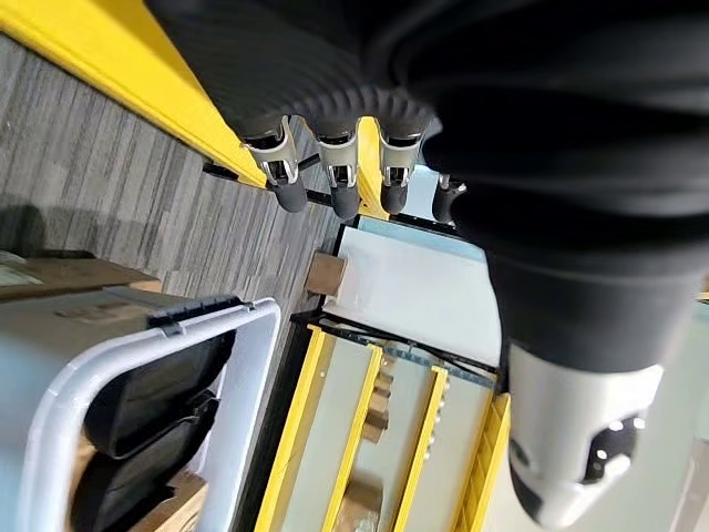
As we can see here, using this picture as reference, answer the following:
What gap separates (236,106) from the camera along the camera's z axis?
0.301 feet

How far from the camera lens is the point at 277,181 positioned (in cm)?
16.3

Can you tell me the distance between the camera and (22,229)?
0.54 metres

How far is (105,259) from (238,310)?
381 mm

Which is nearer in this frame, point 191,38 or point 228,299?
point 191,38

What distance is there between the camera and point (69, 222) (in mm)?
608

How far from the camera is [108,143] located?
634mm

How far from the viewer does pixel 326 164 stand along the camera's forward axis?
16.8cm

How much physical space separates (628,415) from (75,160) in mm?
792

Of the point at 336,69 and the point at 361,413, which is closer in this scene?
the point at 336,69

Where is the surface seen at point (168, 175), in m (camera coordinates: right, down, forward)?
(-0.428, -0.244, 0.771)

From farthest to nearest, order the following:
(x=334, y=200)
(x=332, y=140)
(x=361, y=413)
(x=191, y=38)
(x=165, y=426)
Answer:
(x=361, y=413) → (x=165, y=426) → (x=334, y=200) → (x=332, y=140) → (x=191, y=38)

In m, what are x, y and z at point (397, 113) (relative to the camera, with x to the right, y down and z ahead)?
(0.010, -0.048, 0.096)

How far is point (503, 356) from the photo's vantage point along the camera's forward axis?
7.4 centimetres

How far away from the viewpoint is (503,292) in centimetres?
6.5

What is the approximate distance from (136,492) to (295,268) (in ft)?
3.61

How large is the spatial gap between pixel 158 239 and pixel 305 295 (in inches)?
36.58

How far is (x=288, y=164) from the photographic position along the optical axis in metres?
0.15

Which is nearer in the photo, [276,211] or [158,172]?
[158,172]

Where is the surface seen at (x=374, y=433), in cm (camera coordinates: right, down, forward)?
(6.0, 69.5, 162.9)

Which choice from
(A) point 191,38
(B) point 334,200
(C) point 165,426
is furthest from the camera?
(C) point 165,426

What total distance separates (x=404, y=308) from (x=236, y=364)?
135.3 centimetres

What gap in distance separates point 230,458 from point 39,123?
0.61 m
